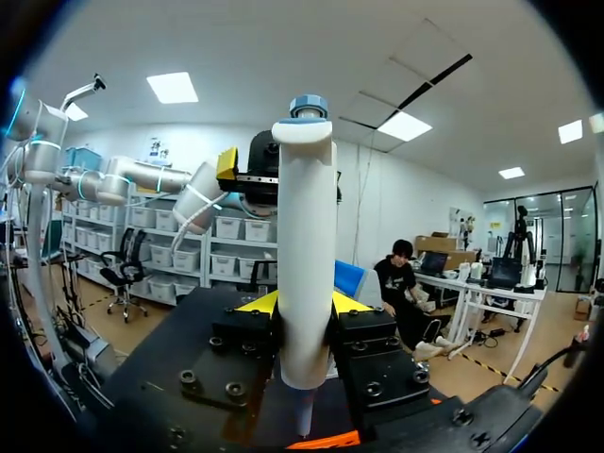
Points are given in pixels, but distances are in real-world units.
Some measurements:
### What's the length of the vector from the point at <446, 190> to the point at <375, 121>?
around 8.6 ft

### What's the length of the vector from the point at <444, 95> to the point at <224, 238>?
around 9.5 ft

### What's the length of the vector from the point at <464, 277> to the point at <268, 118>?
around 9.9 ft

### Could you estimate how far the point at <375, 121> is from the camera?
around 7.6 ft

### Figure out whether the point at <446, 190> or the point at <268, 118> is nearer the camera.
the point at <268, 118>

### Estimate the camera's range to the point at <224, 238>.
around 6.7 ft

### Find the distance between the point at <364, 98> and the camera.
around 6.2 ft

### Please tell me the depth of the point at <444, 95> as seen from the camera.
around 4.7 ft

